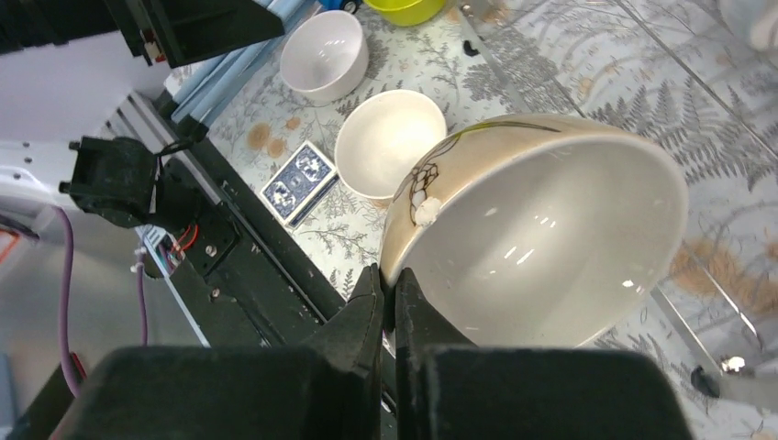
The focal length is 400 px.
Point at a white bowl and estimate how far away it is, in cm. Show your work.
Position in the image: (325, 49)
Edges: (294, 90), (360, 24)
Size in pixels = √((360 - 294)² + (90 - 24)²) = 93 px
Real size ≈ 10.9 cm
Distance = focal length · real size / size in pixels = 400 · 10.9 / 93 = 46.9 cm
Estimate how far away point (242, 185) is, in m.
0.52
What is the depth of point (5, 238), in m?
0.65
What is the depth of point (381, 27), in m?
0.51
